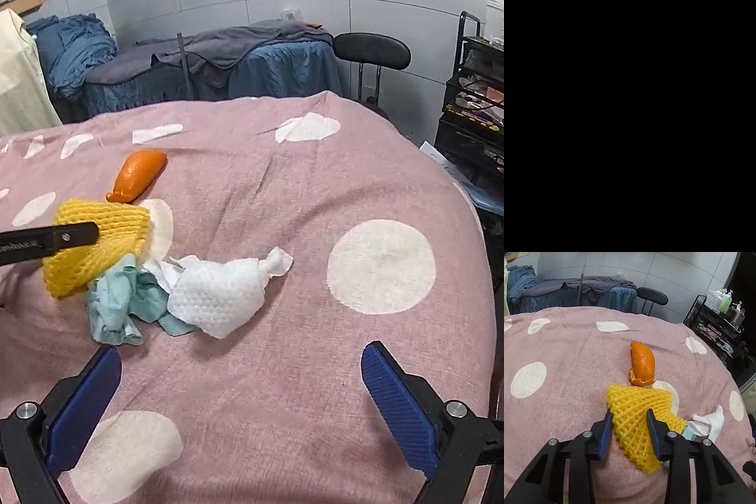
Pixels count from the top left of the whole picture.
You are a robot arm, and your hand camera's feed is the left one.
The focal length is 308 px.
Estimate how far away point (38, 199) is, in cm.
34.4
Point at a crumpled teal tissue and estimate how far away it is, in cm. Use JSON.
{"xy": [121, 299], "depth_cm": 19.3}
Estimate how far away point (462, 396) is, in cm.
11.2
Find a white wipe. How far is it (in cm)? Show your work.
Pixel: (226, 289)
Endpoints: (218, 263), (225, 336)
Size in the image = sqrt((225 - 218)^2 + (336 - 263)^2) = 73 px
Actual size: about 4.6 cm
Distance = focal length * actual size / size in the image = 308 * 4.6 / 73 = 19.4 cm
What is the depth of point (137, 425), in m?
0.151
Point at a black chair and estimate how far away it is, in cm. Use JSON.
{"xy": [370, 47], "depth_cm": 86.6}
